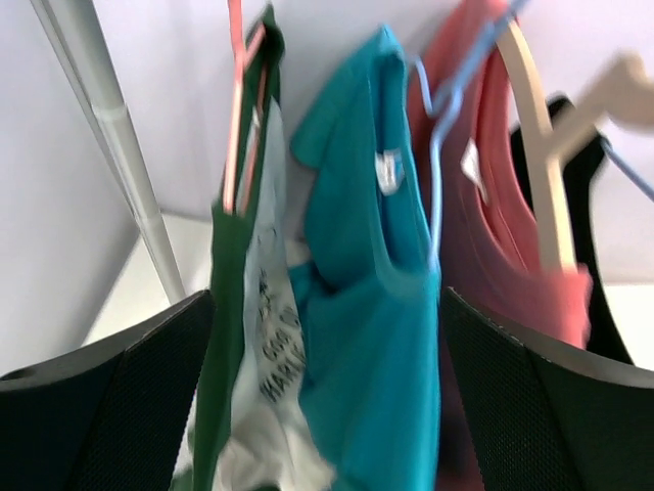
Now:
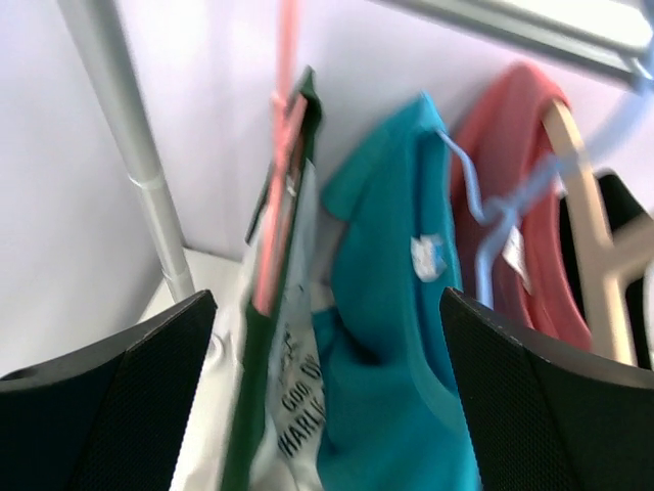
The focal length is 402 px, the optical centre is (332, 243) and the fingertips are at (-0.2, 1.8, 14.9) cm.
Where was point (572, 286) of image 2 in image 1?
[523, 189]
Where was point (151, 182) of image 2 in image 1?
[114, 111]
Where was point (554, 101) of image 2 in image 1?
[505, 20]
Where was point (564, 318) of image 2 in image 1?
[517, 218]
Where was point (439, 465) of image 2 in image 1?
[402, 336]
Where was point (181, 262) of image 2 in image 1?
[152, 206]
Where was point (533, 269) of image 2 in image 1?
[489, 181]
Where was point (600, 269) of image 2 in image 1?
[542, 156]
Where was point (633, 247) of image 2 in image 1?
[569, 125]
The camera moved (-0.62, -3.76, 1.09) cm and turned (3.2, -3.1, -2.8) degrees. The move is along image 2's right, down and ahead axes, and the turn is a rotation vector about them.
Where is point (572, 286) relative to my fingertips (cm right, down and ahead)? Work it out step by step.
Same point in image 1: (523, 189)
Lens distortion: small
Corrected for the turn = (523, 189) rotated by (-3.2, 3.1, 2.8) degrees = (551, 221)
Shift in y = 221 - 286 = -65 px
Pixels from centre = 221 - 243 = -22 px
Depth = (focal length * move down - pixels from centre * move ahead) / shift = (402 * (-3.76) - (-22) * 1.09) / (-65) = (-1511.52 - (-23.98)) / (-65) = -1487.54 / (-65) = 22.9 cm
Right of the camera = (x - centre x) * depth / focal length = (572 - 332) * 22.9 / 402 = 13.7 cm
Down from the camera = (y - centre y) * depth / focal length = (286 - 243) * 22.9 / 402 = 2.4 cm
From the fingertips = (right, down, depth) - fingertips = (13.7, 2.4, 22.9) - (-0.2, 1.8, 14.9) = (13.9, 0.6, 8.0) cm
Would the fingertips close on that exact spot? no
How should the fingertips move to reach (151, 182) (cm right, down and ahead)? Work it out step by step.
Same point in image 1: (114, 111)
Lens distortion: small
Corrected for the turn = (114, 111) rotated by (-3.2, 3.1, 2.8) degrees = (151, 129)
Shift in y = 129 - 182 = -53 px
Pixels from centre = 129 - 243 = -114 px
Depth = (focal length * move down - pixels from centre * move ahead) / shift = (402 * (-3.76) - (-114) * 1.09) / (-53) = (-1511.52 - (-124.26)) / (-53) = -1387.26 / (-53) = 26.2 cm
Right of the camera = (x - centre x) * depth / focal length = (151 - 332) * 26.2 / 402 = -11.8 cm
Down from the camera = (y - centre y) * depth / focal length = (182 - 243) * 26.2 / 402 = -4.0 cm
From the fingertips = (right, down, depth) - fingertips = (-11.8, -4.0, 26.2) - (-0.2, 1.8, 14.9) = (-11.6, -5.8, 11.3) cm
Would the fingertips close on that exact spot? no
